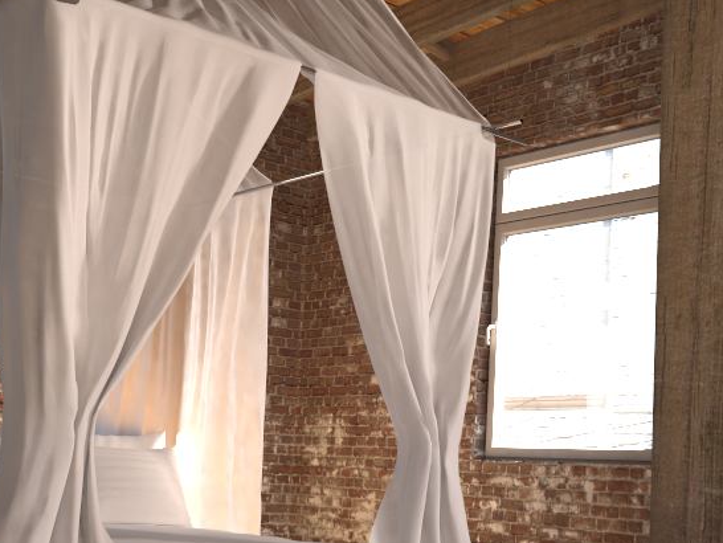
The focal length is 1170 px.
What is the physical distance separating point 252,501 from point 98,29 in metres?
2.68

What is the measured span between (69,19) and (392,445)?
4.40 meters

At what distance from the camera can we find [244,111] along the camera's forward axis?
3695mm

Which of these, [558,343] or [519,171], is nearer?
[558,343]

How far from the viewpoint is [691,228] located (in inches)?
103

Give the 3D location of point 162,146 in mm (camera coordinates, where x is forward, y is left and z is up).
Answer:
(3488, 584, 366)

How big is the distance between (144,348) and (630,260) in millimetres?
2567

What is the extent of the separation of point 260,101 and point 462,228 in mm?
975

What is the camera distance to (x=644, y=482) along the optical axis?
5.73 metres

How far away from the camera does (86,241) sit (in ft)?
11.2

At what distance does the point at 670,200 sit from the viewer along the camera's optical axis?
2680 mm

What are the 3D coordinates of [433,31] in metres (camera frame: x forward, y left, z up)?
(6.54, -0.40, 1.33)

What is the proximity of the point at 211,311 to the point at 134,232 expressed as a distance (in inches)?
99.3

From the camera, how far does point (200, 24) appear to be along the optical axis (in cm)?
371

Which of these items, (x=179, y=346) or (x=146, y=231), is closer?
(x=146, y=231)

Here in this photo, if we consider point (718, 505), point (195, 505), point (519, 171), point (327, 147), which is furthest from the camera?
point (519, 171)

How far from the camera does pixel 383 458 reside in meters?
7.29

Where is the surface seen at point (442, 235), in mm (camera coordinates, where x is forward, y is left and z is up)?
(4272, -299, 132)

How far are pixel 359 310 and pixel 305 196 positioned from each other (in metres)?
4.31

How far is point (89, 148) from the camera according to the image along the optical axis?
338 centimetres

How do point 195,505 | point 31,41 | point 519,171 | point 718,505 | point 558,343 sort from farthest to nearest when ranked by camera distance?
point 519,171
point 558,343
point 195,505
point 31,41
point 718,505

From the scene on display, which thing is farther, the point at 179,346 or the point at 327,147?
the point at 179,346

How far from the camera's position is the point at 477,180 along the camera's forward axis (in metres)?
4.35
